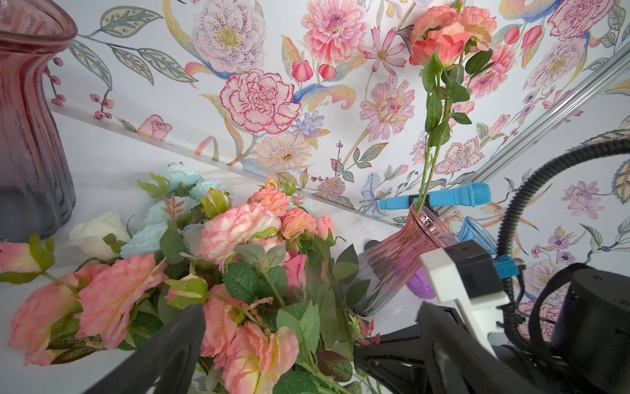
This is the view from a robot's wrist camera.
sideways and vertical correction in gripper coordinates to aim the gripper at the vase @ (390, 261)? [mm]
right: 135, down: 184
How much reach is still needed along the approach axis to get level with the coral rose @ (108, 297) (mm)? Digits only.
64
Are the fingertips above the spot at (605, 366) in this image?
Yes.
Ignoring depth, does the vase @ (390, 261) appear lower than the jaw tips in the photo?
No.
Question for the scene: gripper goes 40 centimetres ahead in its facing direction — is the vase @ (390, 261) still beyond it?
No.
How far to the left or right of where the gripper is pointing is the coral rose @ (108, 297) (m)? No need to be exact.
left: 0.17
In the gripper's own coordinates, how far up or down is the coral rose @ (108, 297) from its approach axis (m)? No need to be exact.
down: 0.07
